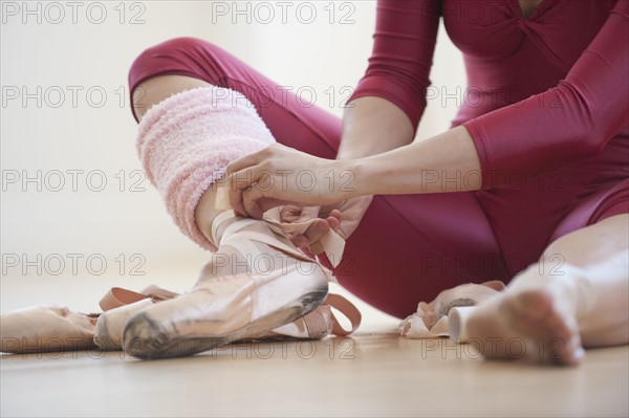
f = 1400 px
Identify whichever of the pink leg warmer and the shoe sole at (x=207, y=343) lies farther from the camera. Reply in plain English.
The pink leg warmer is farther.
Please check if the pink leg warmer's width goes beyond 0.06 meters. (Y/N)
Y
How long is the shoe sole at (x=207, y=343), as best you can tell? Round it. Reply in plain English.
Estimated 0.2 meters.
